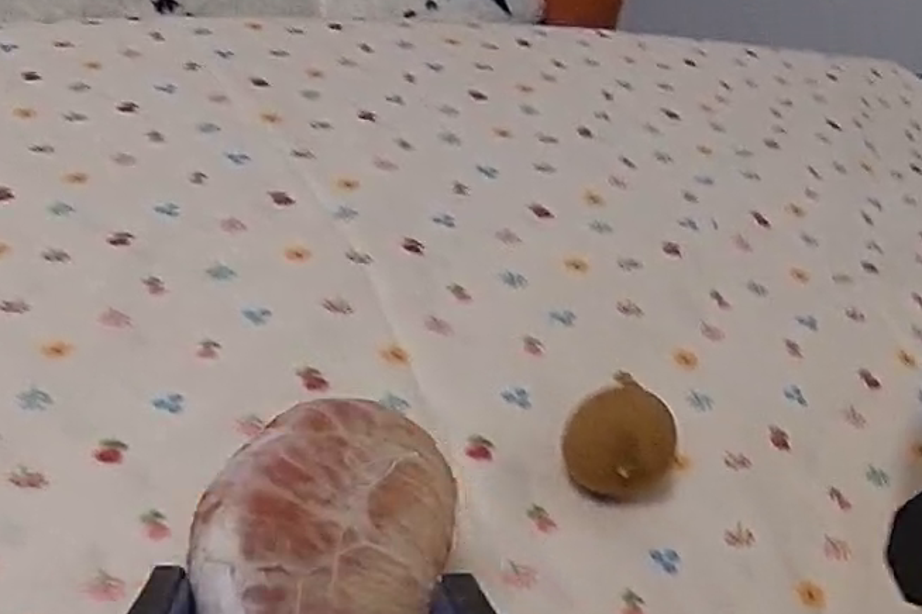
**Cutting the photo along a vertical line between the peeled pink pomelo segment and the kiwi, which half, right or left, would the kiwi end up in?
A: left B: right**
B

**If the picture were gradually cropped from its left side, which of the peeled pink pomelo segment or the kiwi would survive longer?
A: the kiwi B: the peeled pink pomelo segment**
A

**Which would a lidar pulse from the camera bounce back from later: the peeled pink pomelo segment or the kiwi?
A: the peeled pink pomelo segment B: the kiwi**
B

